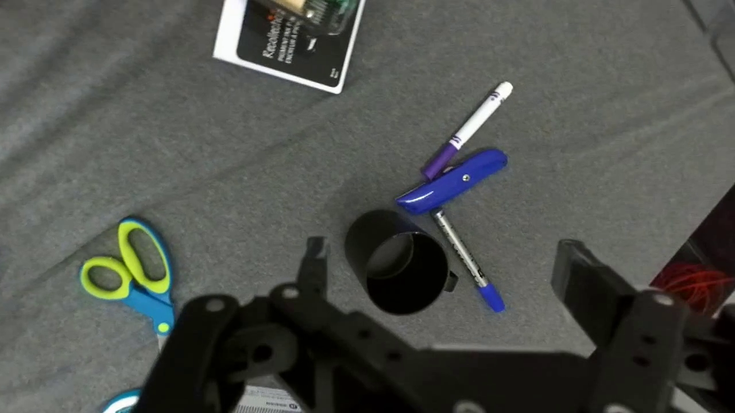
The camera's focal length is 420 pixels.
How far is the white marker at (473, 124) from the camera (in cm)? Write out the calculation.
Physical size: about 14.2 cm
Edge pixels: (426, 177), (510, 84)
Apparent size = sqrt((510 - 426)^2 + (177 - 84)^2) = 125 px
Depth = focal length * physical size / apparent size = 420 * 14.2 / 125 = 47.7 cm
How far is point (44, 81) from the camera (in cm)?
36.5
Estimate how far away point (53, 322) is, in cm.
41.4
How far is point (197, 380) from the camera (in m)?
0.082
